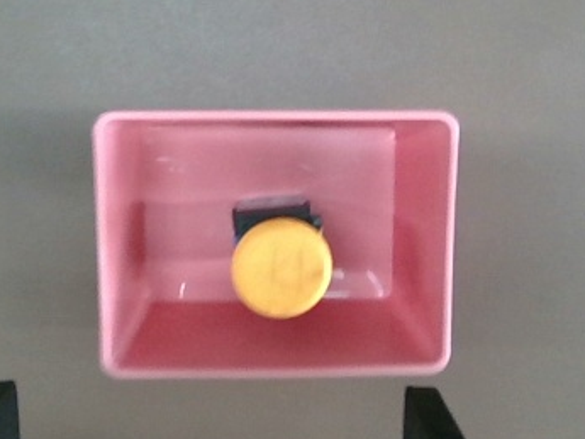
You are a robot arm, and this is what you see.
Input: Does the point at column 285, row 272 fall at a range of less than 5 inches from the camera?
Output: no
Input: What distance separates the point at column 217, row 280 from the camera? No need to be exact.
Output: As far as I can tell, the point at column 217, row 280 is 13 inches from the camera.
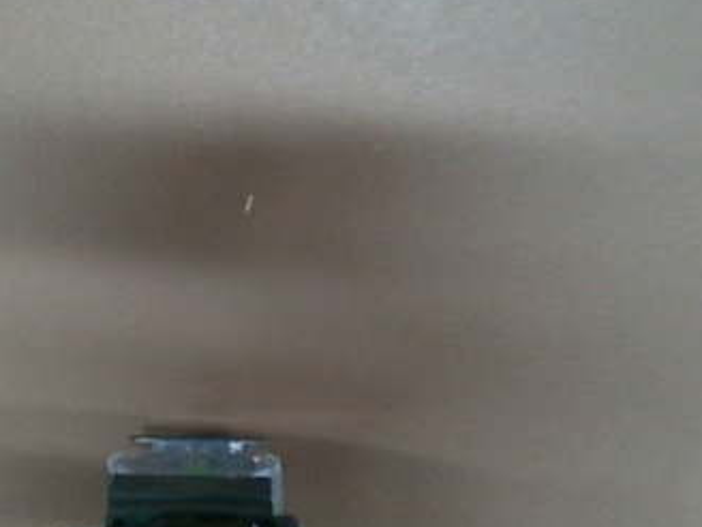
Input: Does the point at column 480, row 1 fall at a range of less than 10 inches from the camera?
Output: yes
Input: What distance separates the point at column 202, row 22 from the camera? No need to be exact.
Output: As far as I can tell, the point at column 202, row 22 is 7 inches from the camera.
